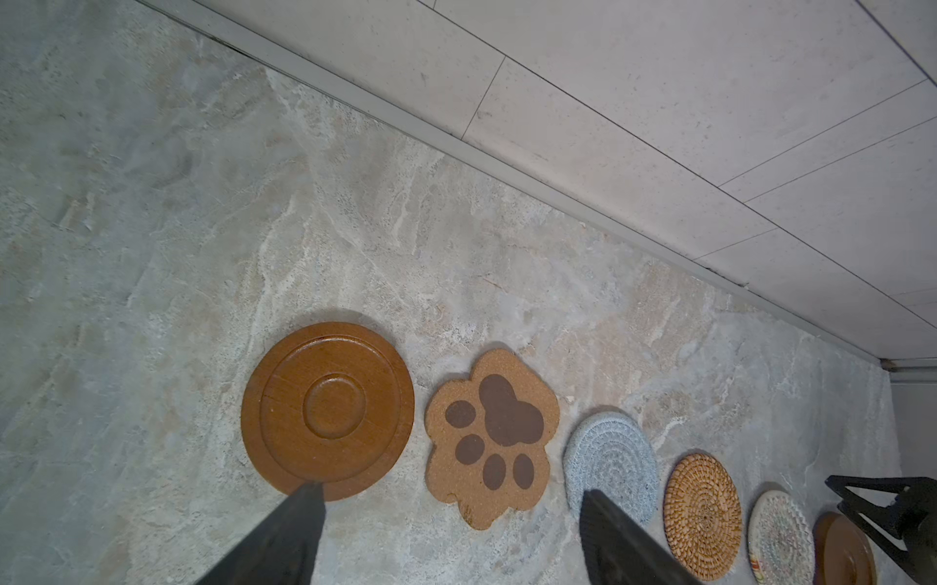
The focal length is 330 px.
If I nudge the brown disc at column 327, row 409 horizontally to increase its separation from the gripper, does it move right or left?
=> left
If a spotlight crossed the photo starting at the right edge, would it light the brown disc before or after lighting the centre?
=> after
